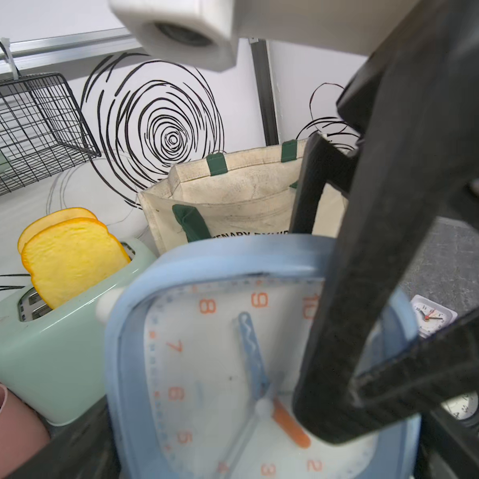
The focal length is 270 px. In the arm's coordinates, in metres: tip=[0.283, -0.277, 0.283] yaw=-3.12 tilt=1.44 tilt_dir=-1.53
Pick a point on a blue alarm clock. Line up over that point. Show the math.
Blue alarm clock: pixel (209, 351)
Where the gripper would land: (267, 393)
Gap right in the picture ≈ -0.013 m
Gap up in the picture ≈ -0.001 m
Picture right, in the arm's axes = (cos(yaw), sin(yaw)) = (cos(-3.12), sin(-3.12)) = (-1.000, -0.022)
Picture up, in the arm's axes = (-sin(yaw), cos(yaw)) = (0.022, -1.000)
Move = gap right * picture right + gap up * picture up = -0.013 * (-1.000, -0.022) + (-0.001) * (0.022, -1.000) = (0.013, 0.001) m
Goal = tip + move = (0.283, -0.277) + (0.013, 0.001) = (0.296, -0.276) m
Length of the move = sqrt(0.013^2 + 0.001^2) = 0.013 m
Already lined up (within 0.02 m)? 0.013 < 0.02, so yes
